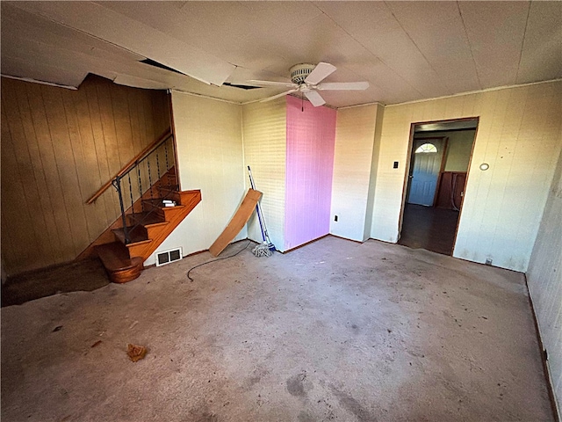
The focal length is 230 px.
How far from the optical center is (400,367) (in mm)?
1614

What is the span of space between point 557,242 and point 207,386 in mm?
3062

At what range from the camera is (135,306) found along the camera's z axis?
226 centimetres

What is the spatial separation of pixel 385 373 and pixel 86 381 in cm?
202

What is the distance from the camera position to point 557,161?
257cm

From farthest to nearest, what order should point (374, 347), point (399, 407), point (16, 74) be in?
point (16, 74) → point (374, 347) → point (399, 407)

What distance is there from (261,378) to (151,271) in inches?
84.0

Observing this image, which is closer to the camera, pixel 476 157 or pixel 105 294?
pixel 105 294

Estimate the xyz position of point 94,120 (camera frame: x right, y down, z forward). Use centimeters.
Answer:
(-253, -123, 307)

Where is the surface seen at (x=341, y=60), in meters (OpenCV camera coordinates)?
(0.53, -1.34, 2.01)

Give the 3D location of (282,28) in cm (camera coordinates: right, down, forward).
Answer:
(1, -122, 151)

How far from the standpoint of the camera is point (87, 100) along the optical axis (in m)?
2.99

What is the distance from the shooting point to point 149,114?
11.5 ft

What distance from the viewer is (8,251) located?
274cm

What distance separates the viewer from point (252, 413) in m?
1.32

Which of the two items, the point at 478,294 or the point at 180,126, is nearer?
the point at 478,294

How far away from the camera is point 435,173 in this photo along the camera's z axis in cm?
706

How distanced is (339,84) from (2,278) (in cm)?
418

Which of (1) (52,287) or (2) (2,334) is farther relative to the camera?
(1) (52,287)

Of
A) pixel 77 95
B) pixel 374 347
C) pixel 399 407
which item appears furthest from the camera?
pixel 77 95

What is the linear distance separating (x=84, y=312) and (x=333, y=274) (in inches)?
105

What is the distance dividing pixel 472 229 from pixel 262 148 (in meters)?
3.24

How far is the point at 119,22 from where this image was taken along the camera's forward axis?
1.46 meters
